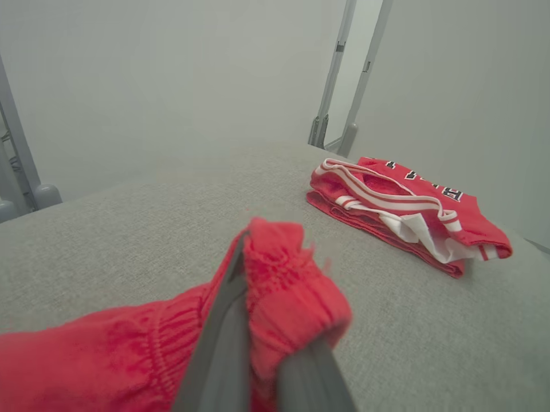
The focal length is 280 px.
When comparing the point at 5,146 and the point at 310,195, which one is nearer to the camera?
the point at 310,195

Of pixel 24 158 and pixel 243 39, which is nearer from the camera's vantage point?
pixel 24 158

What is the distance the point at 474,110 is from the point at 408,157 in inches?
8.58

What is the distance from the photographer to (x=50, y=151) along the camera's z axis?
1.602 ft

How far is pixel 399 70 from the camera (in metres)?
0.875

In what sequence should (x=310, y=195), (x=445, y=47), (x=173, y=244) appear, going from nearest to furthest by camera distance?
(x=173, y=244)
(x=310, y=195)
(x=445, y=47)

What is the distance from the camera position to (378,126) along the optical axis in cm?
97.8

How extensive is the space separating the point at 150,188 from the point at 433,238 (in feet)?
0.998

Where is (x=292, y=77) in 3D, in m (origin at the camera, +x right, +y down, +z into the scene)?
(0.056, -0.418, 0.931)

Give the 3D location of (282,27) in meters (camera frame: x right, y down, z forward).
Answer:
(0.020, -0.497, 0.794)

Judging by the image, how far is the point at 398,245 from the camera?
0.311m

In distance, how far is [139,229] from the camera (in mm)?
252

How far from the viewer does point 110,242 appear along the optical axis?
230 mm

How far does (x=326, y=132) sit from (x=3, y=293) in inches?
46.83

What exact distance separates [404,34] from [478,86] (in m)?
0.250

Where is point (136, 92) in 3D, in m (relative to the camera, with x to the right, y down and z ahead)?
(-0.279, -0.230, 0.564)

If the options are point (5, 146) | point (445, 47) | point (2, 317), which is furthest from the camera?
point (445, 47)

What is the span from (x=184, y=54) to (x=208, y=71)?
0.258 ft

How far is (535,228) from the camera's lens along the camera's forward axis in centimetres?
76.6

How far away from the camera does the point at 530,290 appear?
0.983 ft

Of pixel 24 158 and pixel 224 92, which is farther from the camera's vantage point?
pixel 224 92

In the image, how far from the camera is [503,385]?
0.650 feet

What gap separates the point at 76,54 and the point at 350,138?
85.3 centimetres
